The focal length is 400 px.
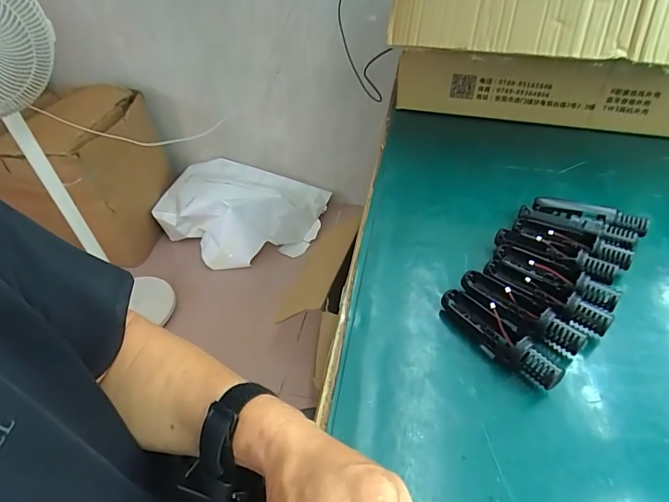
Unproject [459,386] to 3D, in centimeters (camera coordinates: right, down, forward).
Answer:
(11.1, 12.0, 35.9)

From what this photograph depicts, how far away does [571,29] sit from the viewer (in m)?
0.521

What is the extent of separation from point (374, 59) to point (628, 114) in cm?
61.9

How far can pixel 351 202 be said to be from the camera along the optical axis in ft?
6.191

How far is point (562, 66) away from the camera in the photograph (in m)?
0.618

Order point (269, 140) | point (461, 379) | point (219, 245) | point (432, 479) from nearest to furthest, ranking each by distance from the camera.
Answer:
1. point (432, 479)
2. point (461, 379)
3. point (219, 245)
4. point (269, 140)

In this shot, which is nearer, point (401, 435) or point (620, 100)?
point (401, 435)

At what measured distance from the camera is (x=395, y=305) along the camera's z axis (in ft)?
1.394

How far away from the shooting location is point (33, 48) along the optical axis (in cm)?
76.5

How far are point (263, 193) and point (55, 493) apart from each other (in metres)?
1.453

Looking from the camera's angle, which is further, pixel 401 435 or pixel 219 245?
pixel 219 245

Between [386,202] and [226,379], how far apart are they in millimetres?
342

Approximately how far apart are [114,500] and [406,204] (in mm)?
449

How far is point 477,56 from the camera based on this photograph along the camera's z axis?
0.620 metres

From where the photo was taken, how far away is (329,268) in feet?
5.290

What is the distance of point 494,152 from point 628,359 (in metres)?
0.386

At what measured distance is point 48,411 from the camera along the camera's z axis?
223 mm

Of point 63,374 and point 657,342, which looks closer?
point 63,374

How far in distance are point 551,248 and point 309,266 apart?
3.958 feet

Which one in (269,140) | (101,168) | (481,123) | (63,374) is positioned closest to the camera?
(63,374)

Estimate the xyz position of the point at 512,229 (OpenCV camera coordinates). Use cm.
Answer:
(21.3, -2.6, 48.5)

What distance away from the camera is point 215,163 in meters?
1.725

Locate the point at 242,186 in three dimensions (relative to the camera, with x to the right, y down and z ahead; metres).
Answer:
(-0.369, -0.256, 1.610)
